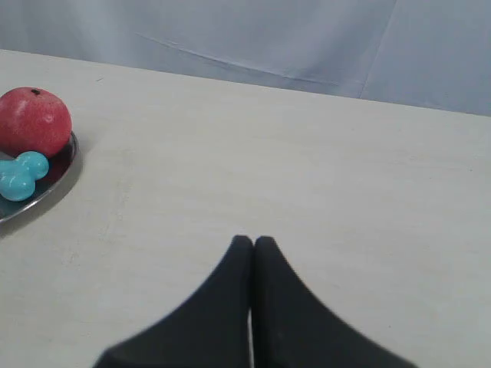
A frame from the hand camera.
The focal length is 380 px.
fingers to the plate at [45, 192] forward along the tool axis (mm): 244
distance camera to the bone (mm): 358
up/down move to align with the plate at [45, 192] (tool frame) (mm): down by 78
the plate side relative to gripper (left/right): left
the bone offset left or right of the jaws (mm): left by 210
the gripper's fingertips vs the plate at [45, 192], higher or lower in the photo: lower
